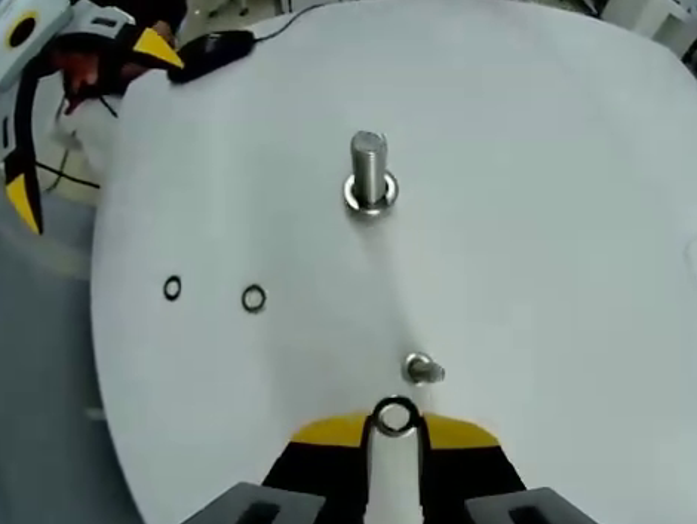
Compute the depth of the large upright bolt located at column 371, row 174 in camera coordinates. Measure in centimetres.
The camera is 17.1 cm from the large upright bolt located at column 371, row 174.
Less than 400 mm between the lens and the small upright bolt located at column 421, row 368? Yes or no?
yes
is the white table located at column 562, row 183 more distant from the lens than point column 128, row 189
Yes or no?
no
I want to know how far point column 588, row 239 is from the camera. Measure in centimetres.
Roughly 19.8 cm.
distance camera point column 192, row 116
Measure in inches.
I'd say 10.7 in.
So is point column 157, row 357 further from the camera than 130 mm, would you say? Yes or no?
yes
